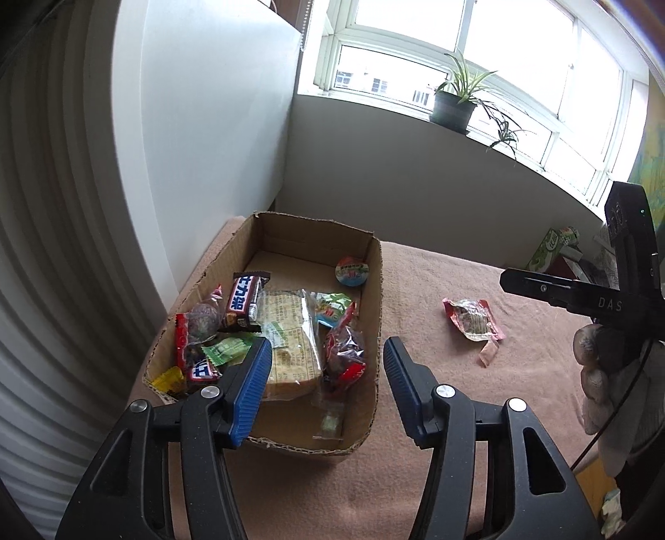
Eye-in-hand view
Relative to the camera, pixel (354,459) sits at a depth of 7 inches.
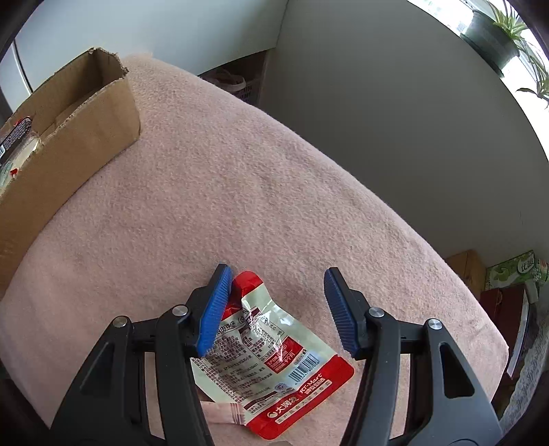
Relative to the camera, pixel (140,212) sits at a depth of 5 inches.
